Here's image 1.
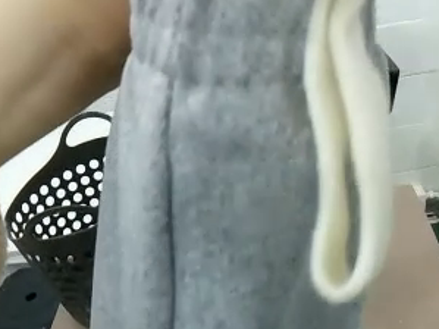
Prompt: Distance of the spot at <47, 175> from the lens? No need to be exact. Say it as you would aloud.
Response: Seventy-five centimetres

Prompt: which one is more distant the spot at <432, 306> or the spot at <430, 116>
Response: The spot at <430, 116>

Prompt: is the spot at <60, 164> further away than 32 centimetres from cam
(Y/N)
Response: Y

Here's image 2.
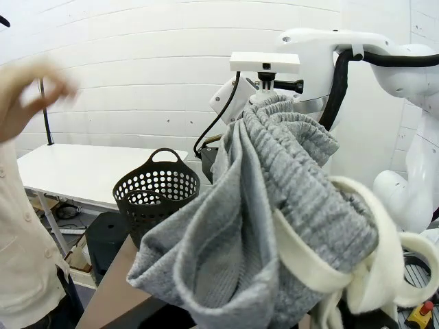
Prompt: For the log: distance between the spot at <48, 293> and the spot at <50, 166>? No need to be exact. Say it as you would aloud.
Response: Ninety-eight centimetres

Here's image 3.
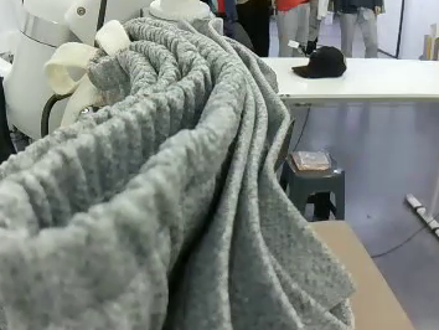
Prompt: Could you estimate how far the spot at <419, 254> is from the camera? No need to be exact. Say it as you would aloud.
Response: Two hundred nine centimetres

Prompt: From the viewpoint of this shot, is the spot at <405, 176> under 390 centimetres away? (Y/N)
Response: Y

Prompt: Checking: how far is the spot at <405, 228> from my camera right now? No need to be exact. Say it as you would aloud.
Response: Two hundred twenty-eight centimetres

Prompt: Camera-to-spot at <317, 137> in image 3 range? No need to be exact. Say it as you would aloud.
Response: Three hundred thirty-eight centimetres

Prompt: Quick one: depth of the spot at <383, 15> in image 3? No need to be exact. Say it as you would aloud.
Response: Five hundred sixty-six centimetres

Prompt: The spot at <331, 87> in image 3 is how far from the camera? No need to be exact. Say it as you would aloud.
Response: One hundred seventy-eight centimetres

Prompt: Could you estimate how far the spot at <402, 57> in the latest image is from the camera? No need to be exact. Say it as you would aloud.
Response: Five hundred forty-nine centimetres

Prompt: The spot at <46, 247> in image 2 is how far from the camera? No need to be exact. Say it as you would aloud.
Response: Forty-five centimetres

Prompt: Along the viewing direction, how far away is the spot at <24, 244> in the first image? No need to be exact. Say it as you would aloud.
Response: Sixty centimetres

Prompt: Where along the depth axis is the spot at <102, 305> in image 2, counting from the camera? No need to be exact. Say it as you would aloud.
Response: Forty-nine centimetres

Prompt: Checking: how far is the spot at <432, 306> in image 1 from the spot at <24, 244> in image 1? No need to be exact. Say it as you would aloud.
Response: Fifty-two centimetres

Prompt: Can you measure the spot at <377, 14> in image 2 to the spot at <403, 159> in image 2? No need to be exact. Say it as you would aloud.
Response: One hundred ten centimetres

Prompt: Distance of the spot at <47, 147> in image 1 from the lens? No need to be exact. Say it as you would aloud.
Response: One hundred thirty-two centimetres

